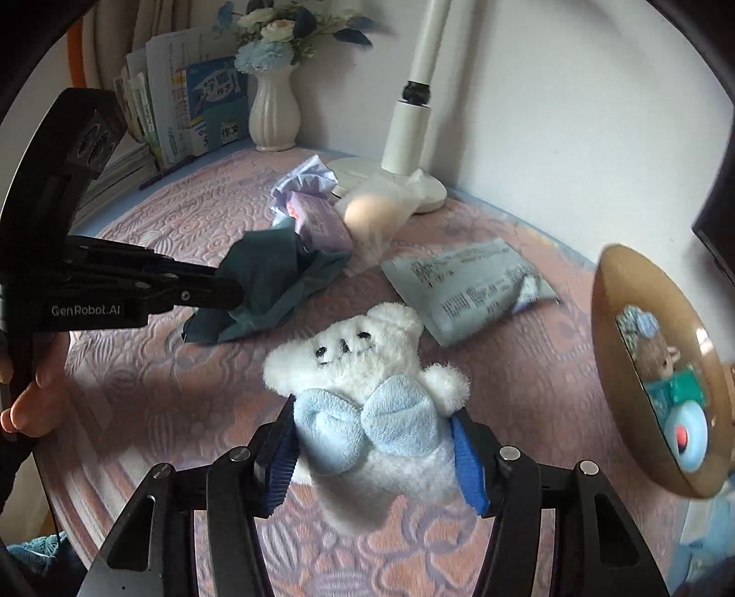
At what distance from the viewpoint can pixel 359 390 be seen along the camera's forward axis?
0.096 metres

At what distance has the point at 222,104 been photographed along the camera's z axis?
38.0 cm

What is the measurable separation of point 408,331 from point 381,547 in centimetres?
11.3

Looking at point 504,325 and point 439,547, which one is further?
point 504,325

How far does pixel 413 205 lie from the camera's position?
231 millimetres

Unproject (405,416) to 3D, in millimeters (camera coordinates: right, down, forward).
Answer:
(12, 30, 90)

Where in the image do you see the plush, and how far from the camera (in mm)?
[368,395], 95 mm

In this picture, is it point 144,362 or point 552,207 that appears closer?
point 144,362

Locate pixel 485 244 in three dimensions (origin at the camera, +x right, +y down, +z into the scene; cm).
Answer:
(10.5, -7.4, 23.6)

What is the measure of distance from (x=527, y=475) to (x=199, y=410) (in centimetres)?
17.3

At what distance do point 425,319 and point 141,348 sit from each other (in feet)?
0.705

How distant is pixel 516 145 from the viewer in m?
0.285

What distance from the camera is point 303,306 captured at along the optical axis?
0.665ft

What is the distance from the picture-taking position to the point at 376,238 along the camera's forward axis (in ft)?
0.777

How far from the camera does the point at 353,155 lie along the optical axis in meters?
0.423

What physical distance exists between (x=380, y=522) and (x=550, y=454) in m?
0.125

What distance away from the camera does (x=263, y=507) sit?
6.1 centimetres

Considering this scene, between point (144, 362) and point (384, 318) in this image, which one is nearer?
point (384, 318)
